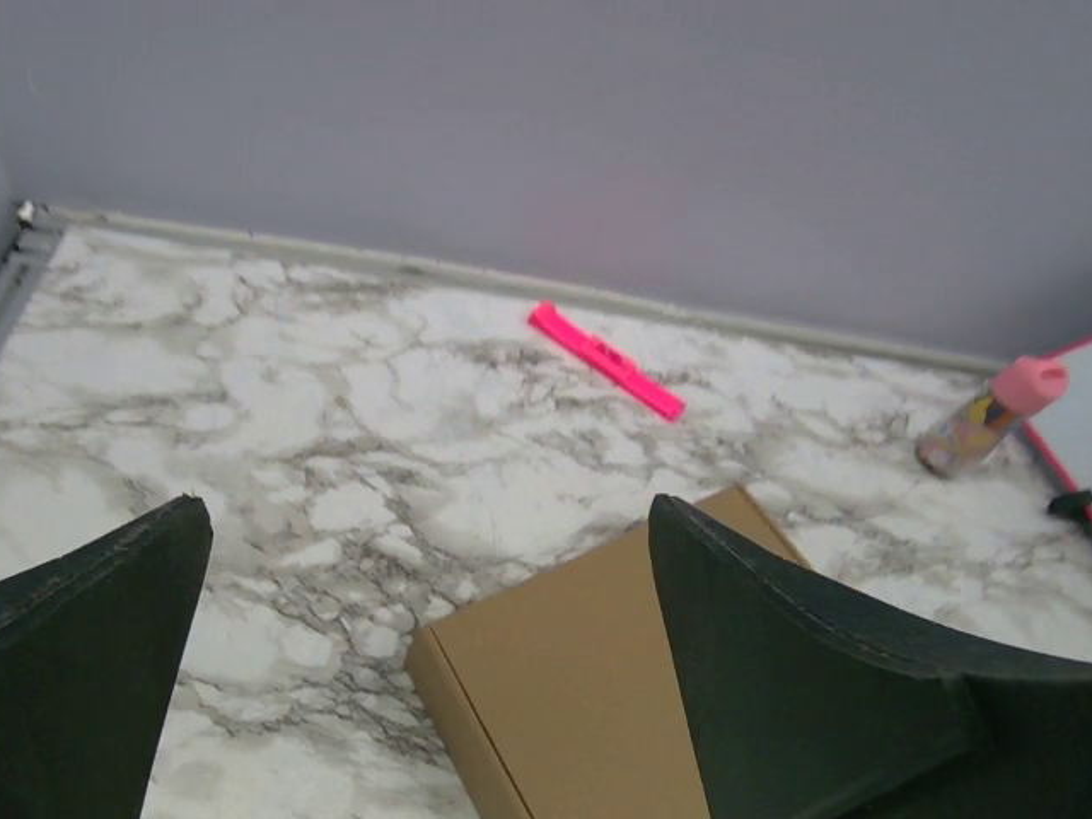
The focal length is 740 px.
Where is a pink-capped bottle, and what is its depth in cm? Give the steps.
Location: (1026, 388)
Endpoints: (928, 466), (1057, 362)
Apparent size = √((1057 - 928)² + (466 - 362)²) = 166 px
Real size ≈ 13.0 cm
Distance from the camera = focal length × real size / apparent size = 740 × 13.0 / 166 = 58.0 cm
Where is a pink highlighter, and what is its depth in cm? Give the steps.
Location: (592, 350)
Endpoints: (534, 309), (682, 413)
Apparent size = √((682 - 534)² + (413 - 309)²) = 181 px
Real size ≈ 16.0 cm
Distance from the camera = focal length × real size / apparent size = 740 × 16.0 / 181 = 65.4 cm
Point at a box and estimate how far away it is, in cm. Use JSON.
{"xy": [543, 674], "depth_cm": 40.3}
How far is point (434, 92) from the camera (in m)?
0.57
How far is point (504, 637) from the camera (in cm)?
41.3
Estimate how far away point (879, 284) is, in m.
0.73
